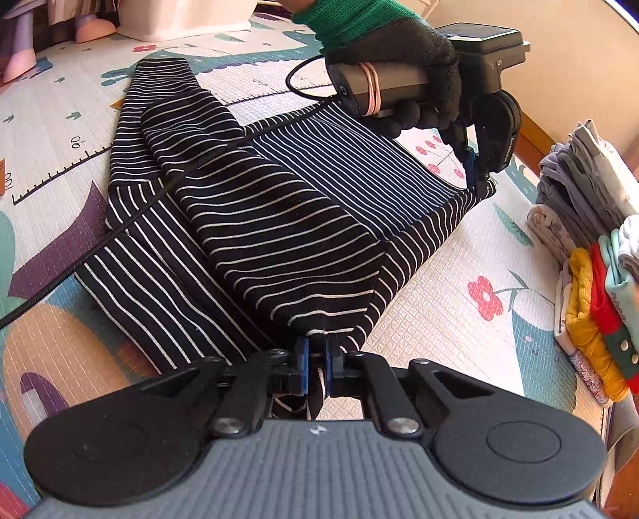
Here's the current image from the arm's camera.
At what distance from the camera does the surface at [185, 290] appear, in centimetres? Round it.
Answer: approximately 19 cm
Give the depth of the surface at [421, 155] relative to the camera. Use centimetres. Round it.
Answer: approximately 44 cm
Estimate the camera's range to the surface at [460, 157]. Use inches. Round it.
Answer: approximately 12 in
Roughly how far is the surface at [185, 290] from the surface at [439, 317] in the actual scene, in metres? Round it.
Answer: approximately 0.22 m
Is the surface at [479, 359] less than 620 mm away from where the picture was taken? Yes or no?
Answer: yes
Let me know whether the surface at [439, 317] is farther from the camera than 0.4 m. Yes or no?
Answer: no
